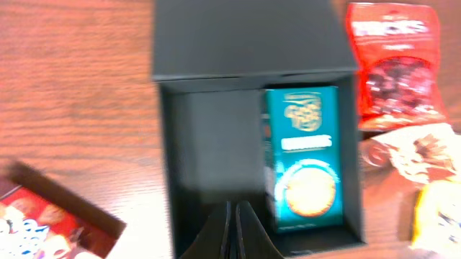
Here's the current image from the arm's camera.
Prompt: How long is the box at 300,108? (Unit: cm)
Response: 16cm

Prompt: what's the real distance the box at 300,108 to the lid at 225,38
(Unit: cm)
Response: 11cm

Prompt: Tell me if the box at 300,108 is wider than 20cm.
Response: No

